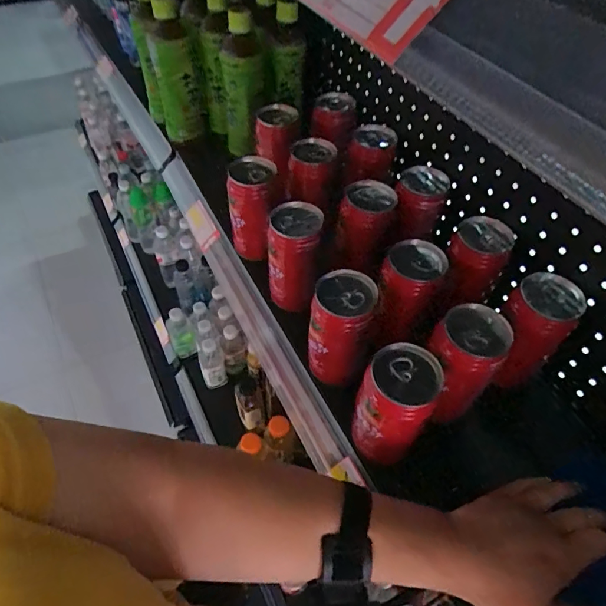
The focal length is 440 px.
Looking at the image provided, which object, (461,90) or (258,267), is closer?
(461,90)

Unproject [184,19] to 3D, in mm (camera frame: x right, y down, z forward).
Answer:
(-186, -443, 686)

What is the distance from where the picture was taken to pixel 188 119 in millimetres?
801

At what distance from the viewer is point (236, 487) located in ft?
1.053

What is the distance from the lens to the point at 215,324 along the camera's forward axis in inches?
47.83

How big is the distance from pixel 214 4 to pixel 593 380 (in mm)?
686

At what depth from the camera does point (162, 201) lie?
1.393m

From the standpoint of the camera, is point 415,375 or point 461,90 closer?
point 415,375

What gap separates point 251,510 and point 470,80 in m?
0.448

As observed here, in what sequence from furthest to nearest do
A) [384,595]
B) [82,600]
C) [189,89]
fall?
[189,89] > [384,595] > [82,600]

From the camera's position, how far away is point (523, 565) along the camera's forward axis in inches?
13.10

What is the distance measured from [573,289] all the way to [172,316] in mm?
971

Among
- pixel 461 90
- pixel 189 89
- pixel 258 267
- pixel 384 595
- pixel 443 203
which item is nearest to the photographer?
pixel 384 595

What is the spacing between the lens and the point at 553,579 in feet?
1.075

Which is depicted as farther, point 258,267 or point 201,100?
point 201,100

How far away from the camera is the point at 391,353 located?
371 mm

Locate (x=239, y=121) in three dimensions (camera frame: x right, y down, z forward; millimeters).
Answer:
(-106, -304, 735)

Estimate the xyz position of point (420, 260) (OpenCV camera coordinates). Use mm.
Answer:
(119, -43, 443)

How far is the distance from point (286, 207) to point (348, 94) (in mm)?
270

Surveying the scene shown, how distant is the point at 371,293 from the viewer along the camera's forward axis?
40.5 centimetres

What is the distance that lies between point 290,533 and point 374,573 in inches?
2.64

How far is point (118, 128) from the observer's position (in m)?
1.985

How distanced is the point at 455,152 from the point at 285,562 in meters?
0.446
